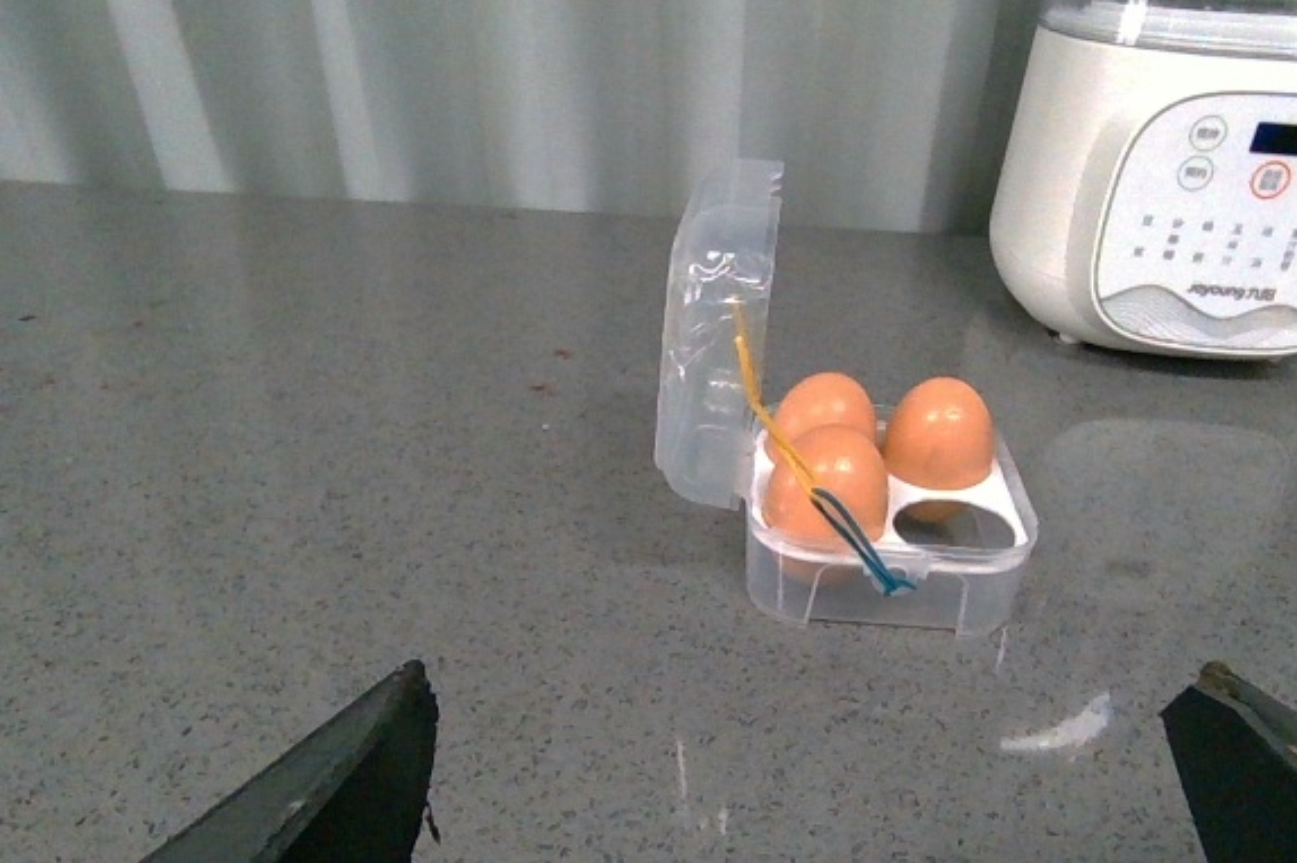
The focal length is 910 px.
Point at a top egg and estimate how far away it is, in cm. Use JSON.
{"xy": [941, 425], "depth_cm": 33.4}
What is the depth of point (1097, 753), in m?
0.27
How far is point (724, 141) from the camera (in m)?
0.72
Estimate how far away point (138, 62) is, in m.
0.70
